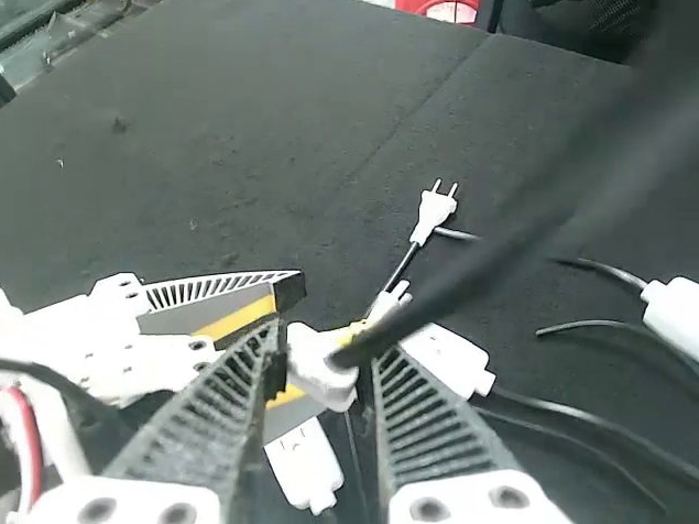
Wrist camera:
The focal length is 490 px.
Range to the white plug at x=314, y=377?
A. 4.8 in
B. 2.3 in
A
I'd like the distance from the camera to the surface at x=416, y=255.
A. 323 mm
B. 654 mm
A
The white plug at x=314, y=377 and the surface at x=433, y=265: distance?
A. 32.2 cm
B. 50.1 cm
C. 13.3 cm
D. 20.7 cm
D
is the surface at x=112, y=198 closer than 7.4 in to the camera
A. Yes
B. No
B
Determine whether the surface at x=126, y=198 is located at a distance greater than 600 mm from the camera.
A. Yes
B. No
B
